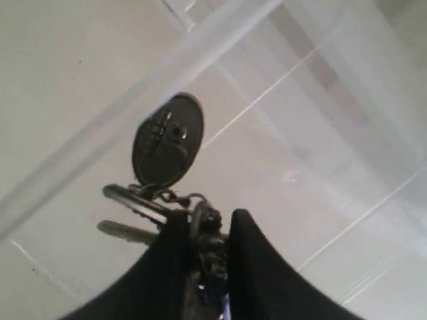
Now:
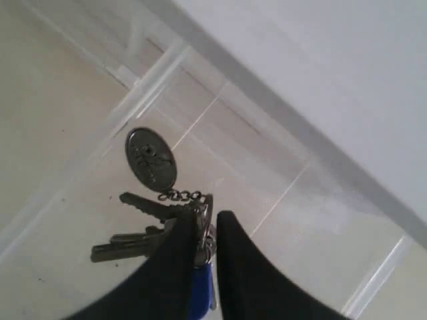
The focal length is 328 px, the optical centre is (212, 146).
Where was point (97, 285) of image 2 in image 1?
[99, 250]
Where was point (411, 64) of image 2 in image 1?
out of view
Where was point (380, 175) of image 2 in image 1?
out of view
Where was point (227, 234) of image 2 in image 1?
on the gripper
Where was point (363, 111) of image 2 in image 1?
out of view
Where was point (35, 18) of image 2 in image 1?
out of view
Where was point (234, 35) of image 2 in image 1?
out of view
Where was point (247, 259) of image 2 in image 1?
on the gripper
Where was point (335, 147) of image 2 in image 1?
out of view
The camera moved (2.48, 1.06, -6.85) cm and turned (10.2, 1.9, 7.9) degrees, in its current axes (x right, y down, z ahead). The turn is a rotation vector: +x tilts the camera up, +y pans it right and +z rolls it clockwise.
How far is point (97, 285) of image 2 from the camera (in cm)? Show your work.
Same point in image 1: (99, 250)
Lens distortion: small
With the camera's turn undone = (99, 250) rotated by (-10.2, -1.9, -7.9) degrees = (98, 338)
Disparity in y = 338 - 285 = 53 px
Pixels from centre = 338 - 146 = 192 px
Depth = (focal length × move down - pixels from centre × move ahead) / disparity = (328 × 1.06 - 192 × (-6.85)) / 53 = (347.68 - (-1315.2)) / 53 = 1662.88 / 53 = 31.4 cm
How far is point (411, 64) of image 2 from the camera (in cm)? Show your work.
Same point in image 1: out of view, so can't triangulate
Depth ≈ 13.7 cm
